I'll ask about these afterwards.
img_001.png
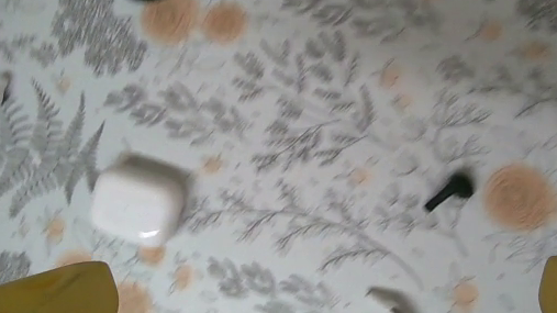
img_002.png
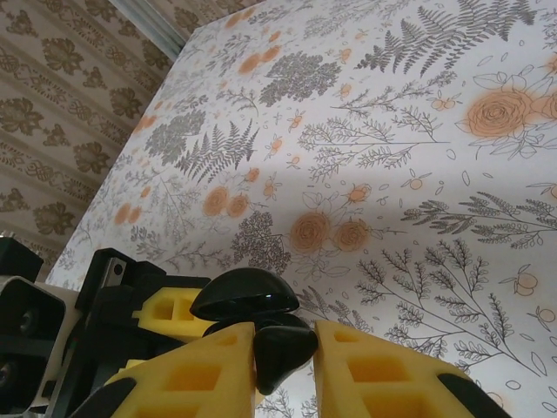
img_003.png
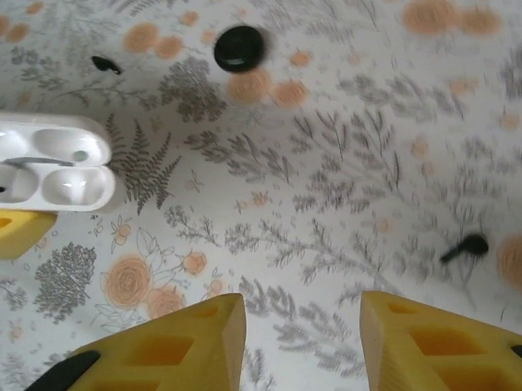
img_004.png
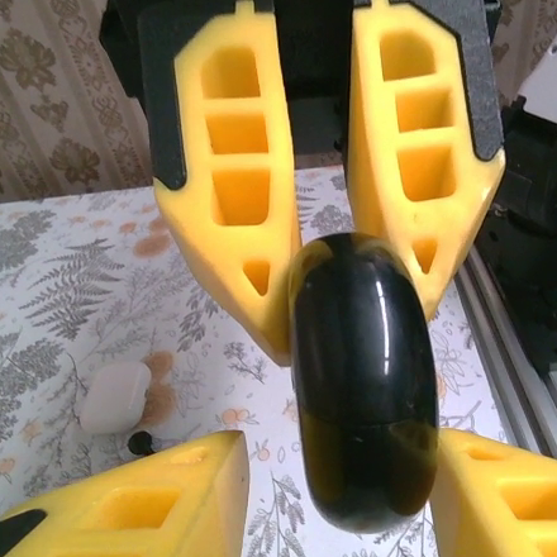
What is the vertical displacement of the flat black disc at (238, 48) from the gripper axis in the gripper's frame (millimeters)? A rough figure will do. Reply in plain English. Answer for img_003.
Approximately 34 millimetres up.
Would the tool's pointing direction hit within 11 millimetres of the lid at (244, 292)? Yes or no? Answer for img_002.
no
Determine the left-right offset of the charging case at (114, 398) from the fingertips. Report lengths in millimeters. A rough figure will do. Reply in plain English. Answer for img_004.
About 160 millimetres to the left, I think.
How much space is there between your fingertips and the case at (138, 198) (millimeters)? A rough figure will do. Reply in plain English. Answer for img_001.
The case at (138, 198) is 221 millimetres away.
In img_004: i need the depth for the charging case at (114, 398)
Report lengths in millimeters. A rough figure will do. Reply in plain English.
It's 361 millimetres away.
